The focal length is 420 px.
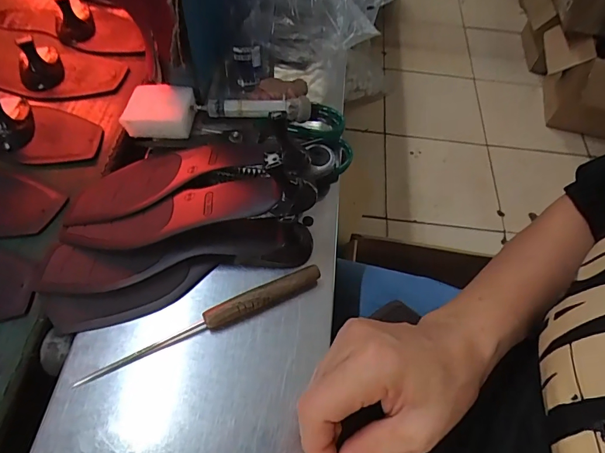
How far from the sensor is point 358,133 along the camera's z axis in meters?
1.63

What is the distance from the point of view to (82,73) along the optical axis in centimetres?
50.7

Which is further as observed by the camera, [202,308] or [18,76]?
[18,76]

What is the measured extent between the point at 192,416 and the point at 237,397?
0.110 feet

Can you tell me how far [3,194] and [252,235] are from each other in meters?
0.26

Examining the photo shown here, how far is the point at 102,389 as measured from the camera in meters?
0.30

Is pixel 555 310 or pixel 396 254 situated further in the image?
pixel 396 254

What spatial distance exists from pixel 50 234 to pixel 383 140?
139.5 cm

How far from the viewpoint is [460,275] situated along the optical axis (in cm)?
104.8

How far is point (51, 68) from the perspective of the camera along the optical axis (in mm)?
500

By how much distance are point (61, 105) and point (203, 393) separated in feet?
1.24

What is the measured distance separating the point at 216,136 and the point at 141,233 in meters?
0.14

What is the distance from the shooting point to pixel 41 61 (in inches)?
19.35

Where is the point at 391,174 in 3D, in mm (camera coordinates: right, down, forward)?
(341, -197, 1579)

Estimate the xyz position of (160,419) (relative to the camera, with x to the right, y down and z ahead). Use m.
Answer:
(-0.099, 0.135, 0.291)

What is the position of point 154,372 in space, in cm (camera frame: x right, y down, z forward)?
(-11.0, 10.9, 30.8)

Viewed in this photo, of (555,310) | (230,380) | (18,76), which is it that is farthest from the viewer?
(18,76)

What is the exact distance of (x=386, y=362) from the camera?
21.6cm

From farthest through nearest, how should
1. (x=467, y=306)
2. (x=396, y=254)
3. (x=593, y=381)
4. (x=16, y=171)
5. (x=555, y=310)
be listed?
(x=396, y=254) → (x=16, y=171) → (x=467, y=306) → (x=555, y=310) → (x=593, y=381)

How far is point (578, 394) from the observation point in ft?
0.63

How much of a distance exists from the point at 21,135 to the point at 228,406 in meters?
0.36

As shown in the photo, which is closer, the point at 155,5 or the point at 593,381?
the point at 593,381

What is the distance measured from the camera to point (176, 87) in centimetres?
43.7
